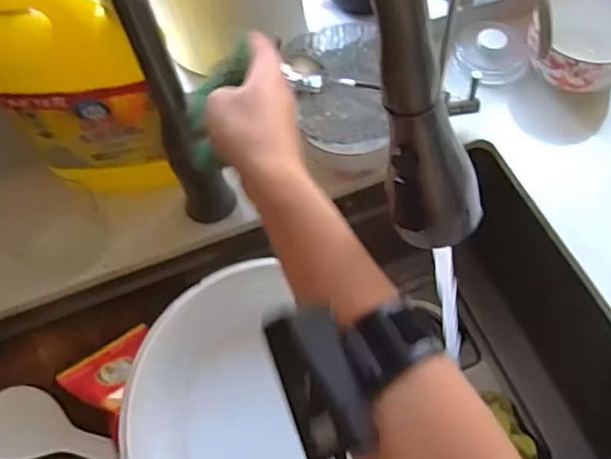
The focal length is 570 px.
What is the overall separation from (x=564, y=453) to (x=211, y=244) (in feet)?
1.519

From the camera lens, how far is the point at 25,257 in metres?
0.576

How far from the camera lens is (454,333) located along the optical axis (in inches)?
17.84

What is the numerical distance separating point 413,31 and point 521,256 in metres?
0.532

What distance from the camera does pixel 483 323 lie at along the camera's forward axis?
716 millimetres

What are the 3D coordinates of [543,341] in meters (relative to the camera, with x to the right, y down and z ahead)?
(0.297, 0.140, 0.675)

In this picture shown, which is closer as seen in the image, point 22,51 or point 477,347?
point 22,51

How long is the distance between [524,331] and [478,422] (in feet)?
1.576

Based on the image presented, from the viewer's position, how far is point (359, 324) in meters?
0.289

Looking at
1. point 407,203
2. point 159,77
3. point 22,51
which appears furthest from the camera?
point 22,51

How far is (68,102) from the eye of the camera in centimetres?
50.0

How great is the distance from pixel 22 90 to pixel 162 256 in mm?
191

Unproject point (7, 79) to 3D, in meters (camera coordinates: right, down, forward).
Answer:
(-0.235, -0.121, 0.483)

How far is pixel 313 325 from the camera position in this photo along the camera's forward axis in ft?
0.861

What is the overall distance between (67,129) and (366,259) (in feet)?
1.113

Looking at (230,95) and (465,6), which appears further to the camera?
(465,6)

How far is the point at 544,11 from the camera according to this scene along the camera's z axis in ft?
1.177

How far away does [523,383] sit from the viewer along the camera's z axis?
67.3cm

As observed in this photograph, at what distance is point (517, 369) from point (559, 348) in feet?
0.188

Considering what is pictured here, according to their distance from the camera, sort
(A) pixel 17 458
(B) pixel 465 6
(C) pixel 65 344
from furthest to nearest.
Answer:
1. (B) pixel 465 6
2. (C) pixel 65 344
3. (A) pixel 17 458

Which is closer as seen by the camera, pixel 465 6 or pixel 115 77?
pixel 115 77

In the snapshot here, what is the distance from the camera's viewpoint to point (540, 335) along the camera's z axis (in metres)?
0.680

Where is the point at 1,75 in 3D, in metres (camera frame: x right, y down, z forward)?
(-0.237, -0.123, 0.479)
